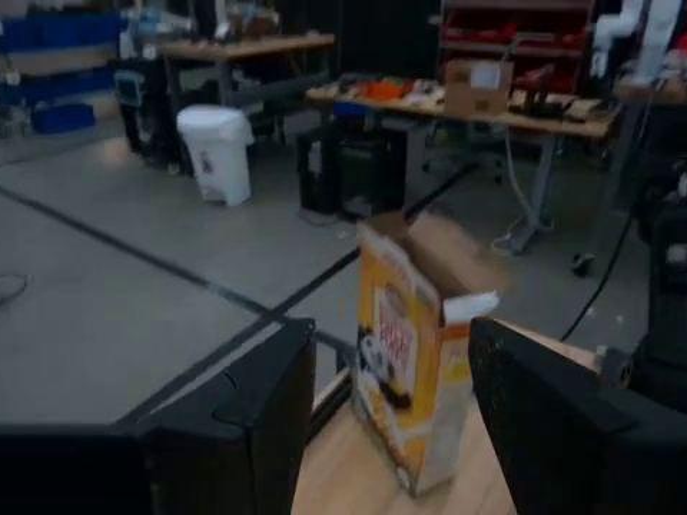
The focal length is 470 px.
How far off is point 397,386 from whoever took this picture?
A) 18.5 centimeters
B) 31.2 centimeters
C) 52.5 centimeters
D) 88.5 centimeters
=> C
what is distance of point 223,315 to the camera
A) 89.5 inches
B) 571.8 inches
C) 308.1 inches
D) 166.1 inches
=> A
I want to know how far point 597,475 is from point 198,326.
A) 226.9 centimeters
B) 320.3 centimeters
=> A
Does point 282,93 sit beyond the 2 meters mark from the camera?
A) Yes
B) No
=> A
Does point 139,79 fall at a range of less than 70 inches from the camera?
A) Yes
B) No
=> B
